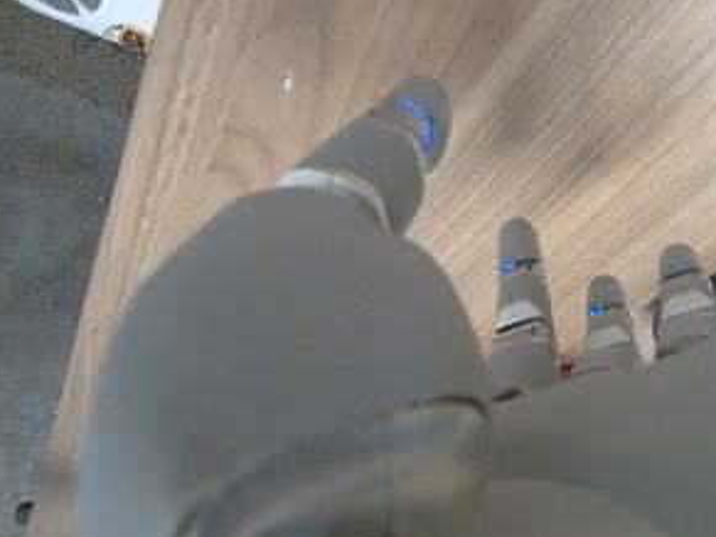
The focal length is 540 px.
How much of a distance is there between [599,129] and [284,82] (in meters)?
0.132

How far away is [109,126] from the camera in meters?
1.348

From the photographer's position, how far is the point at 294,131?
23.0cm

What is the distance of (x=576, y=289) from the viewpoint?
31.6 cm

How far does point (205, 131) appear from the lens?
0.233 metres

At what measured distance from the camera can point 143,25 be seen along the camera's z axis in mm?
789

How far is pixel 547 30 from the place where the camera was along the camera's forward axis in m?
0.186

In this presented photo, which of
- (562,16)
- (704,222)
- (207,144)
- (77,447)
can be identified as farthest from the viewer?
(77,447)

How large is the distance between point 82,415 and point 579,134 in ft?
1.339

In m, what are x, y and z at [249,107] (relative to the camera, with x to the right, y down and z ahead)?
(-0.040, -0.059, 0.222)

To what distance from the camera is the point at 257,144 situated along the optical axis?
237 mm

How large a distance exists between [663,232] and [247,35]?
22.4cm

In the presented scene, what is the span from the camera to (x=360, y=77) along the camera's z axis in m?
0.208

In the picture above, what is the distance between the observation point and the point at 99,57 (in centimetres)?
128.2

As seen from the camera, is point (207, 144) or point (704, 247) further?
point (704, 247)

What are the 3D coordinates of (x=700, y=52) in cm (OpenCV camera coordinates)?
(13.2, -7.7, 18.7)

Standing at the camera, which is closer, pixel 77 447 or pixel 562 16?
pixel 562 16

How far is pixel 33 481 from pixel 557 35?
1064mm

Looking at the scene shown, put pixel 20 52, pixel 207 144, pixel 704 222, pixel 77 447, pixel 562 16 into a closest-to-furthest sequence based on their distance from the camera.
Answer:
pixel 562 16 → pixel 207 144 → pixel 704 222 → pixel 77 447 → pixel 20 52

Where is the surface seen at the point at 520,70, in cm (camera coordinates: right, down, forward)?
(6.3, -7.1, 20.0)

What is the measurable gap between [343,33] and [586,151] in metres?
0.117

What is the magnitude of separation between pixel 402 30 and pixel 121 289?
8.35 inches
